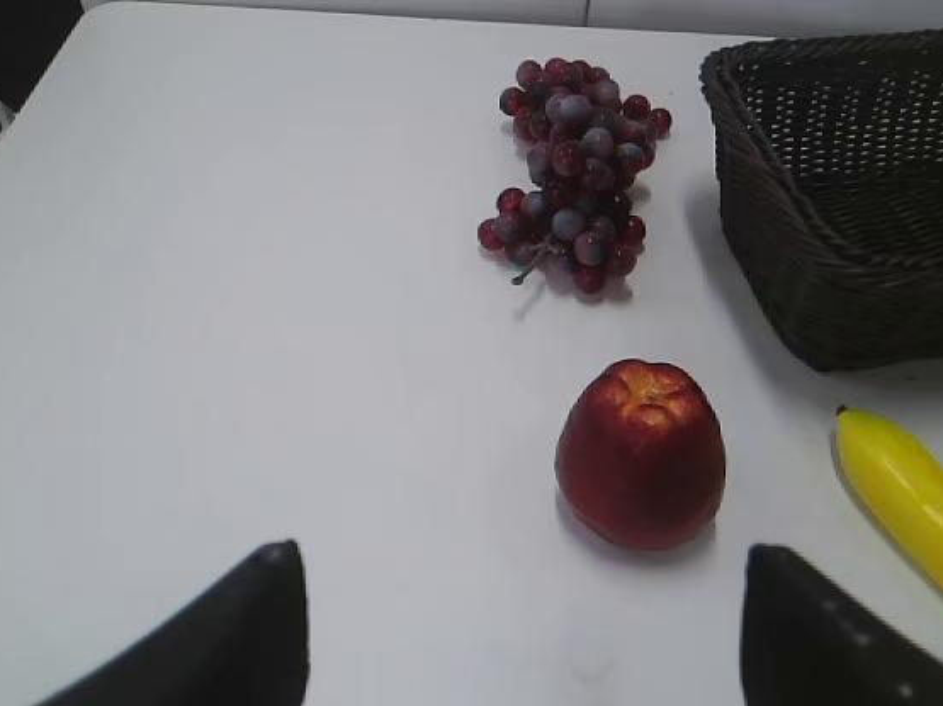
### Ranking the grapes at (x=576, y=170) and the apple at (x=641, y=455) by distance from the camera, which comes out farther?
The grapes is further.

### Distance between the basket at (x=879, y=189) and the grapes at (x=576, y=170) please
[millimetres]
Approximately 216 millimetres.

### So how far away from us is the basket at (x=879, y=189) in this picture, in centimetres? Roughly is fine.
That's 54 centimetres.

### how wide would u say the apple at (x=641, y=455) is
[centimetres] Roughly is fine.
It measures about 7 centimetres.

